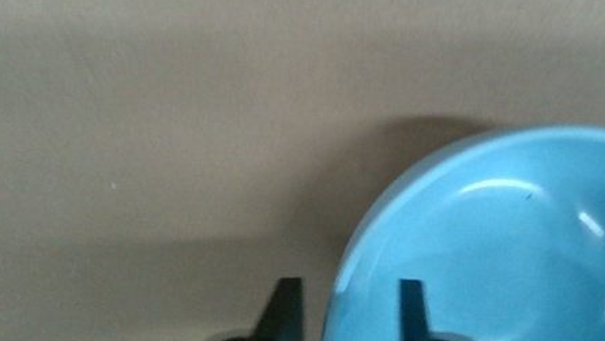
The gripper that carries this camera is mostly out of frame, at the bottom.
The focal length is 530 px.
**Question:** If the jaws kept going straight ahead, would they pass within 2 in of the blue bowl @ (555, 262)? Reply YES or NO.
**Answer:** NO

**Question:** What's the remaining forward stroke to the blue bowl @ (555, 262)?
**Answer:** Close to 3.2 cm.

